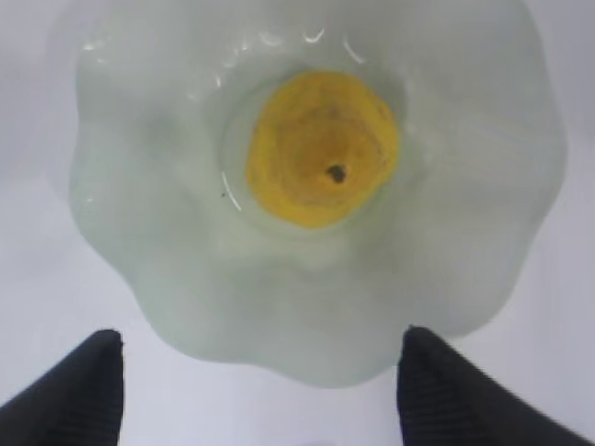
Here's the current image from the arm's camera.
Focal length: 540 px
Quick one: fingertip distance to the pale-green plate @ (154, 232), in inches? Return JSON.

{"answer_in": 7.2}

